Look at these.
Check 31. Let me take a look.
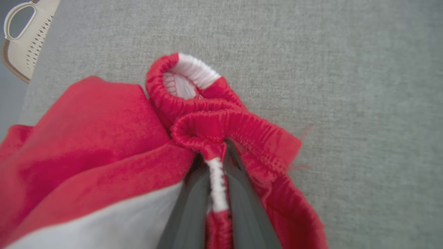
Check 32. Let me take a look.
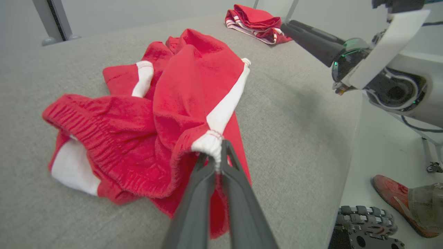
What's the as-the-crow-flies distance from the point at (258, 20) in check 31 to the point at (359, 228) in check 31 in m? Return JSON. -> {"estimate_m": 0.105}
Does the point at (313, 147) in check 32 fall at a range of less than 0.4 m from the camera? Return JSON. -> {"estimate": true}
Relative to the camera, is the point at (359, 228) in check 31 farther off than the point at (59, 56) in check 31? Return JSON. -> {"estimate": false}
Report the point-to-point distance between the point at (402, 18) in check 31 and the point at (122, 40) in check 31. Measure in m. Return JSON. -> {"estimate_m": 0.147}
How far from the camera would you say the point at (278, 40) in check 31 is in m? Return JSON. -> {"estimate_m": 0.082}
